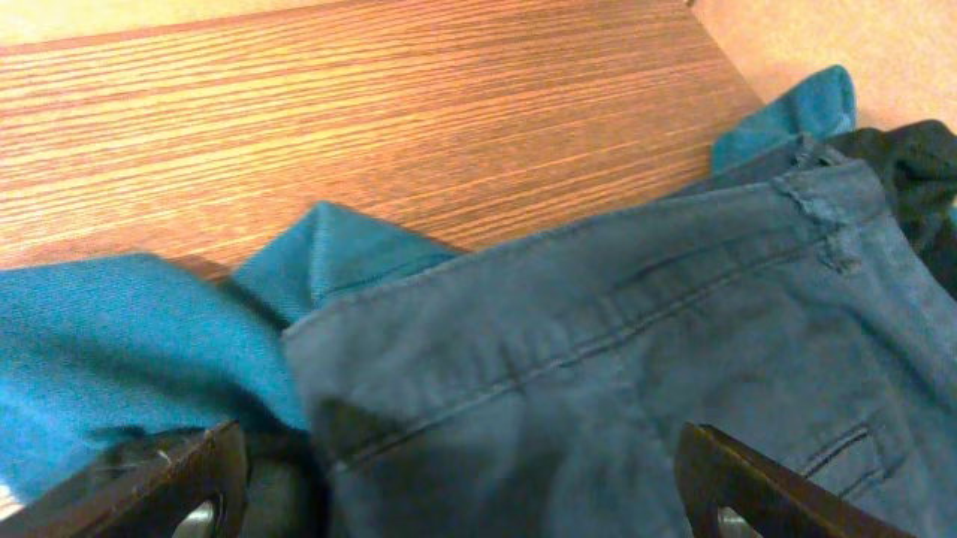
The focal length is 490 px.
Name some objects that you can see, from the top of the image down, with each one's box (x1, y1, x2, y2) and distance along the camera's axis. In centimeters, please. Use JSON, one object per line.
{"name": "teal cloth", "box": [0, 67, 854, 501], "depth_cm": 12.3}
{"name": "black cloth", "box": [825, 121, 957, 299], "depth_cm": 19.6}

